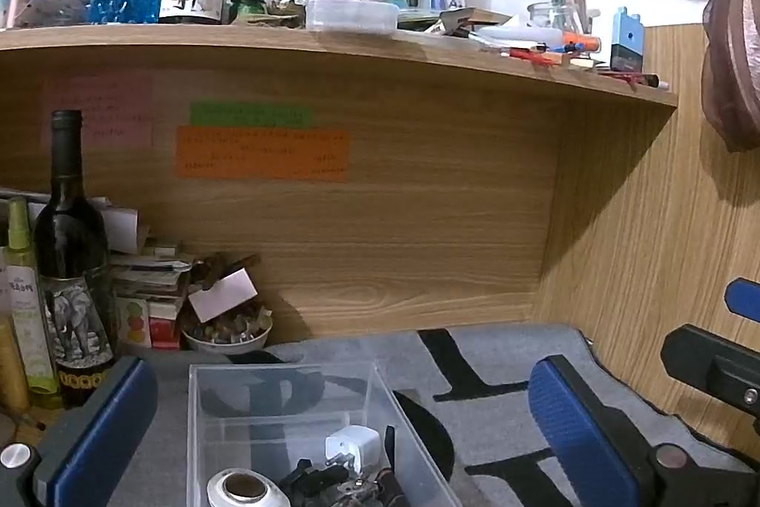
| straight-line distance the bottle at x=71, y=235 to the handwritten note at x=206, y=152 (inches) | 8.5 |
| the handwritten note at x=206, y=152 width estimate (inches) | 2.3 |
| the handwritten note at x=206, y=152 camera distance (inches) | 20.0 |
| length of the handwritten note at x=206, y=152 (inches) | 8.1 |
